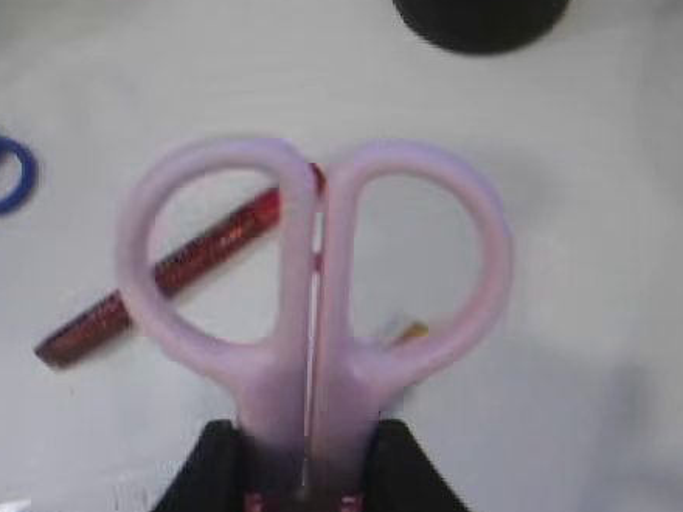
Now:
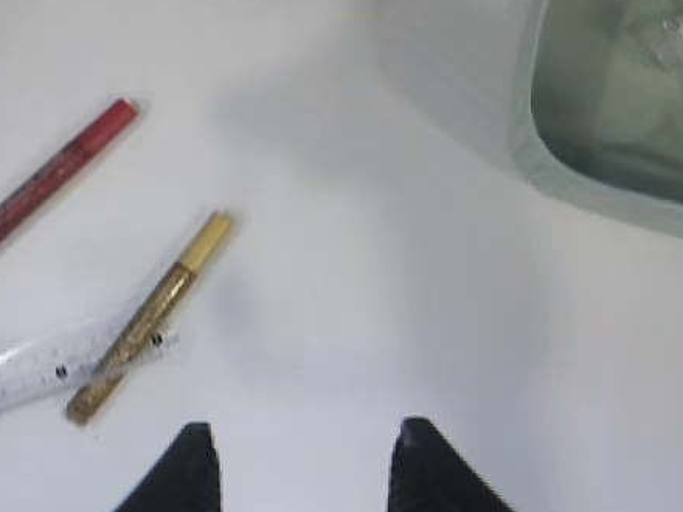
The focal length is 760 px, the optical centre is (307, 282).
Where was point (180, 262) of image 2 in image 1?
hidden
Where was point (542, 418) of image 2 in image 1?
out of view
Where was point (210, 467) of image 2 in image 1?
on the gripper
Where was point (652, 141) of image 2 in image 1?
out of view
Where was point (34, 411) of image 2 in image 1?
out of view
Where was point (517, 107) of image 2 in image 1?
out of view
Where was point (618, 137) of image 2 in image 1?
out of view
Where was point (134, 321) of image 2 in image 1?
hidden
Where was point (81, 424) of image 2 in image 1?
out of view
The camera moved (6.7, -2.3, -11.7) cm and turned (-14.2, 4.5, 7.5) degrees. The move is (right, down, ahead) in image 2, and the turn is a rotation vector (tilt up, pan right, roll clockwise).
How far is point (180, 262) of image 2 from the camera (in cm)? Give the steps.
Match in image 1: hidden, so can't triangulate
Depth by eye: about 38.1 cm
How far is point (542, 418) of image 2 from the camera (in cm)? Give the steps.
Match in image 1: out of view, so can't triangulate
Depth by eye: about 37.5 cm
